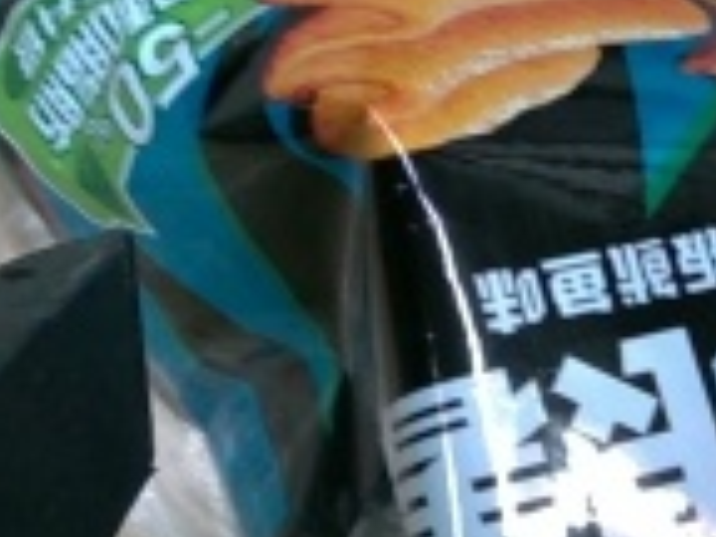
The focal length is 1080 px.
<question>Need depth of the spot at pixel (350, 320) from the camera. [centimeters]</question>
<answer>About 13.6 cm</answer>
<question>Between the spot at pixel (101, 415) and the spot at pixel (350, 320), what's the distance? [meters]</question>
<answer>About 0.050 m</answer>
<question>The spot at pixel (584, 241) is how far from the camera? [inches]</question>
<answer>About 4.2 in</answer>
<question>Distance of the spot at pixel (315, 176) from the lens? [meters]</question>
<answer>About 0.125 m</answer>
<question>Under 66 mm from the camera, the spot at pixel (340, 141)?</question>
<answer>Nope</answer>
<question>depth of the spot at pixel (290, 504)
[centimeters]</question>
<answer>About 17.1 cm</answer>
